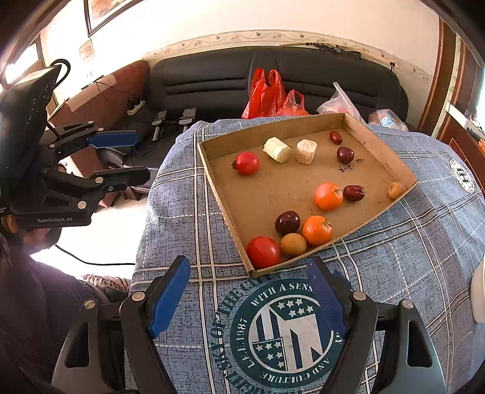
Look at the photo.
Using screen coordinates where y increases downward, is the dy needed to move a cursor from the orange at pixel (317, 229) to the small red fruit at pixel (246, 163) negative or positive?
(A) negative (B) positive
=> A
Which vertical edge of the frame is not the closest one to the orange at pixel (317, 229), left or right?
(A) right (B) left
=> B
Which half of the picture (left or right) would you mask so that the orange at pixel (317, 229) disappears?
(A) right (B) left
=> A
